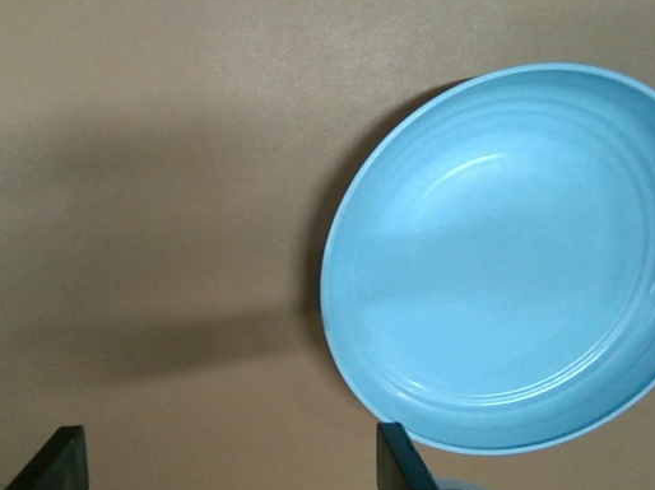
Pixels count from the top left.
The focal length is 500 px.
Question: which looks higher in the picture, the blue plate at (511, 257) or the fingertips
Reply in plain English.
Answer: In the picture, the blue plate at (511, 257) appears higher than the fingertips.

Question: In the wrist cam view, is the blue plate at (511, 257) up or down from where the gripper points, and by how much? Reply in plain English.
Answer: Estimate: 0.045 metres up.

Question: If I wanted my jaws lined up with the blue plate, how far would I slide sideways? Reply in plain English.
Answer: 0.140 metres right, roughly.

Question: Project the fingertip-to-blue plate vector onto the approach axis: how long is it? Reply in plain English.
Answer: Around 0.097 metres to go.

